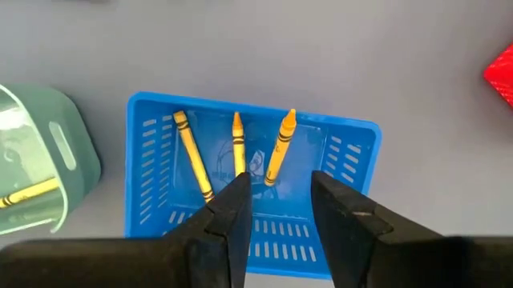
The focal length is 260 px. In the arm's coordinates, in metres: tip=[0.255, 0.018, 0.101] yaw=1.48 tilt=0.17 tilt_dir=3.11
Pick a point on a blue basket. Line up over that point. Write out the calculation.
Blue basket: pixel (335, 142)
Where the gripper would land: (274, 152)
Offset right in the image ≈ 0.048 m
Offset up in the image ≈ 0.001 m
Image right, in the arm's axes = (cos(yaw), sin(yaw)) = (cos(1.48), sin(1.48)) = (0.091, 0.996)
Image up, in the arm's axes = (-sin(yaw), cos(yaw)) = (-0.996, 0.091)
Move = offset right × image right + offset up × image up = 0.048 × (0.091, 0.996) + 0.001 × (-0.996, 0.091) = (0.003, 0.048) m
Goal = tip + move = (0.255, 0.018) + (0.003, 0.048) = (0.258, 0.066) m
Distance to move = √(0.003² + 0.048²) = 0.048 m
Already lined up (within 0.02 m)? 0.048 ≥ 0.02, so no
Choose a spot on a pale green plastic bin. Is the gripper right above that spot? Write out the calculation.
Pale green plastic bin: pixel (46, 149)
Where the gripper would land: (274, 152)
Offset right in the image ≈ -0.134 m
Offset up in the image ≈ 0.007 m
Image right, in the arm's axes = (cos(yaw), sin(yaw)) = (cos(1.48), sin(1.48)) = (0.091, 0.996)
Image up, in the arm's axes = (-sin(yaw), cos(yaw)) = (-0.996, 0.091)
Move = offset right × image right + offset up × image up = -0.134 × (0.091, 0.996) + 0.007 × (-0.996, 0.091) = (-0.019, -0.133) m
Goal = tip + move = (0.255, 0.018) + (-0.019, -0.133) = (0.236, -0.115) m
Distance to move = √((-0.019)² + (-0.133)²) = 0.134 m
Lined up (within 0.02 m)? 0.134 ≥ 0.02, so no
